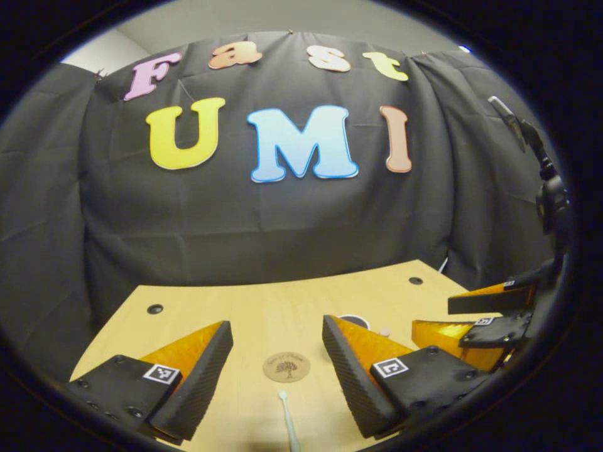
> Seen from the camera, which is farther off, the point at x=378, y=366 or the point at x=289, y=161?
point at x=289, y=161
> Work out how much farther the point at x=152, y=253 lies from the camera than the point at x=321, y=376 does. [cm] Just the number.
38.1
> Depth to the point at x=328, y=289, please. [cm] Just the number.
65.6
